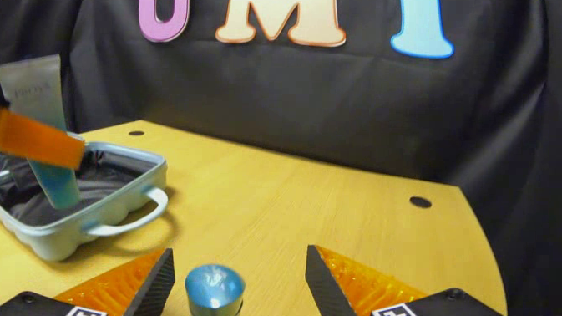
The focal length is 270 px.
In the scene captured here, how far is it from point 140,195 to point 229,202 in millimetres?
176

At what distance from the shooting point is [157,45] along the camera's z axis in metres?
0.782

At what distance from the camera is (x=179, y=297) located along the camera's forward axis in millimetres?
284

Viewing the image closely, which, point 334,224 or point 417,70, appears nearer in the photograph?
point 334,224

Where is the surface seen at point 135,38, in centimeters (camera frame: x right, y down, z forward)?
(-52.5, -49.4, 79.0)

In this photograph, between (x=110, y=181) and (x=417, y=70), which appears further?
(x=417, y=70)

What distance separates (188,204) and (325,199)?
0.286m

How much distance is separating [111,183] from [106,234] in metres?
0.203

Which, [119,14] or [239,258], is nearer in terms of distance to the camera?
[239,258]

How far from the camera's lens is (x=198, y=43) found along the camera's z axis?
74.2 centimetres

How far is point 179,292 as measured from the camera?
0.954ft

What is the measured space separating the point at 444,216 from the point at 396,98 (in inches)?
14.31

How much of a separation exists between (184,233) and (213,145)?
437mm

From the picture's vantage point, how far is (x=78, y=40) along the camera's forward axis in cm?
80.7

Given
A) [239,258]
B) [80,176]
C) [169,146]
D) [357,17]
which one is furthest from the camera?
[169,146]

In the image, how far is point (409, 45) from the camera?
599 mm

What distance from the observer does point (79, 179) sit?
455mm

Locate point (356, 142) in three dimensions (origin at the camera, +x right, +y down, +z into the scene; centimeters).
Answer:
(21.5, -4.6, 74.3)

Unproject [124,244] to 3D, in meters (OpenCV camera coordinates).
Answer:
(-0.236, 0.161, 0.348)

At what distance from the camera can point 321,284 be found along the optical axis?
12.6cm

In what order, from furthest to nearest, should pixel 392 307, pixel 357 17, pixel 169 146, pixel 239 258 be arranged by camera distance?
pixel 169 146 > pixel 357 17 > pixel 239 258 > pixel 392 307

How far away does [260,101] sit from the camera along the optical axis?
77.0 cm

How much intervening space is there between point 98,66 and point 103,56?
0.179ft
